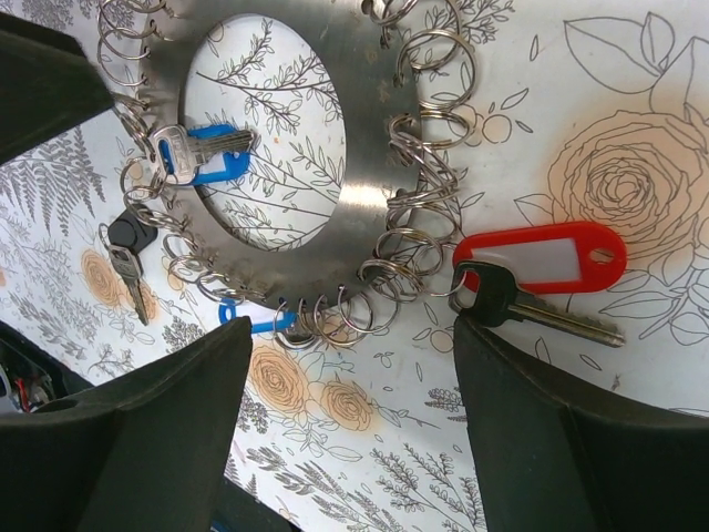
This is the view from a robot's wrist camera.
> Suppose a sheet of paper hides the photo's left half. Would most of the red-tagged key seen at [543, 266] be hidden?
No.
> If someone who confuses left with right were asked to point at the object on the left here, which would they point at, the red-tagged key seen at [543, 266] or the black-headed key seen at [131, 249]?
The red-tagged key.
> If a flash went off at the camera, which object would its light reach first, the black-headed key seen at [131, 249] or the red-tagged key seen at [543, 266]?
The red-tagged key.
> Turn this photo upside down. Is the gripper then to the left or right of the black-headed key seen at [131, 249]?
Left.
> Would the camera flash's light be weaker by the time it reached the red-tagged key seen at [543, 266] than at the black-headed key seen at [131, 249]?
No.
